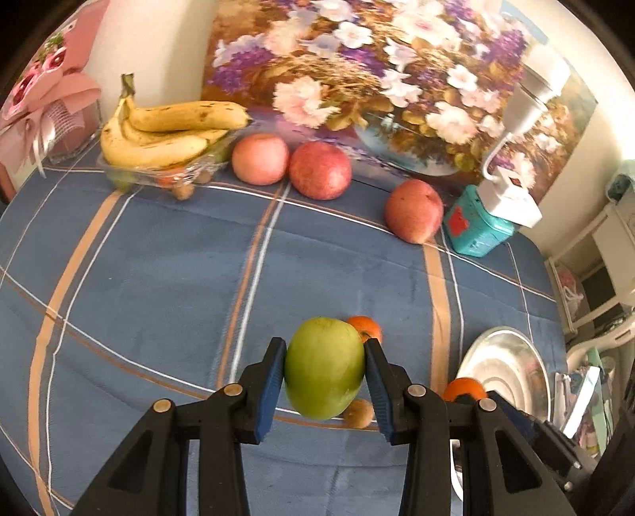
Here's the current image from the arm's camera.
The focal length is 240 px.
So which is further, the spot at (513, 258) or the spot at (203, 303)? The spot at (513, 258) is the farther one.
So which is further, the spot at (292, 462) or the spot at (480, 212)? The spot at (480, 212) is the farther one.
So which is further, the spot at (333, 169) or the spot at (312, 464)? The spot at (333, 169) is the farther one.
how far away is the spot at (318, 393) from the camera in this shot I'd say 96 millimetres.
